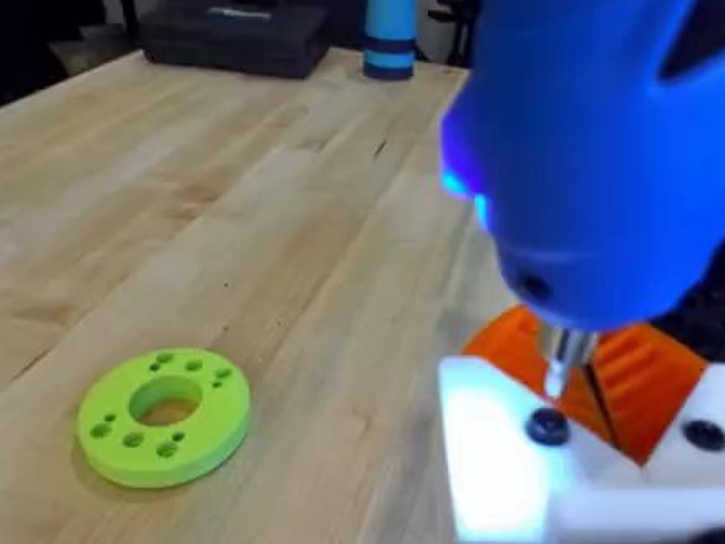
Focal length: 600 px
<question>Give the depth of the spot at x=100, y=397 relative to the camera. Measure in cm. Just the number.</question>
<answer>34.4</answer>
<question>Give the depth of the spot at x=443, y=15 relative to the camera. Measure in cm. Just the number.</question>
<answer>189.3</answer>
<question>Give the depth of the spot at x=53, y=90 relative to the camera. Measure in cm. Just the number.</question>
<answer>76.3</answer>
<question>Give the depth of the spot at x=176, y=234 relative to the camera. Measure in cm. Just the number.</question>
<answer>51.5</answer>
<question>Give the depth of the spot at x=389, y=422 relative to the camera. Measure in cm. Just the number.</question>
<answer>35.8</answer>
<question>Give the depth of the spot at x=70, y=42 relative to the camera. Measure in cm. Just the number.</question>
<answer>224.3</answer>
